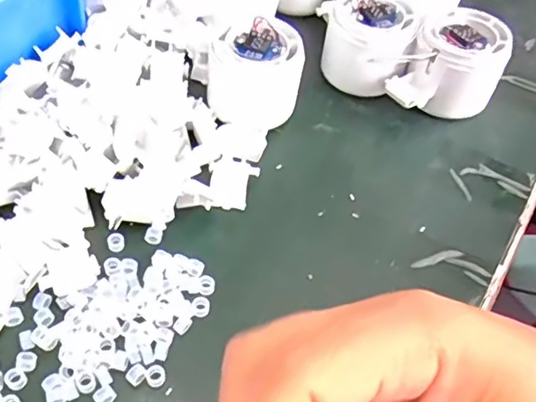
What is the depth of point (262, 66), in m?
0.34
